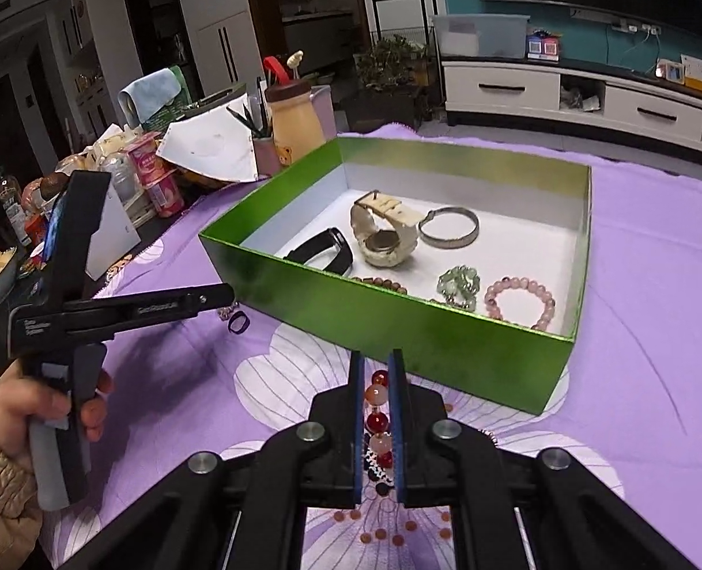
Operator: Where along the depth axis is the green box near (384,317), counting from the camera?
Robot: Approx. 19.7 centimetres.
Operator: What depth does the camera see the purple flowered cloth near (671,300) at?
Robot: Approx. 20.7 centimetres.
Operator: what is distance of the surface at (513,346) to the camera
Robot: Approx. 15.4 centimetres.
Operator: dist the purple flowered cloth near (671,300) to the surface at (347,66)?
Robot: Approx. 389.2 centimetres.
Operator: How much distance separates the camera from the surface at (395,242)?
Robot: Approx. 30.0 centimetres.
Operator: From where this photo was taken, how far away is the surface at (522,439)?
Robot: Approx. 17.5 centimetres.
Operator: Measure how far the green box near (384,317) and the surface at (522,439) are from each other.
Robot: Approx. 11.0 centimetres.
